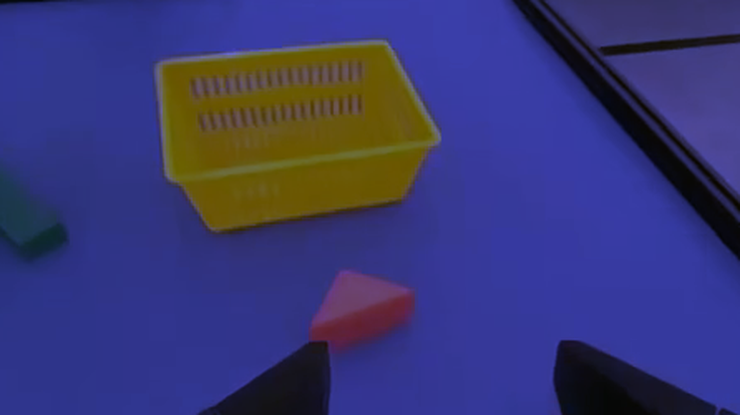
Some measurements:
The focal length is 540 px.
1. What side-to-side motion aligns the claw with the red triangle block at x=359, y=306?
26 mm to the left
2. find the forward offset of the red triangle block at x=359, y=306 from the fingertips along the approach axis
148 mm
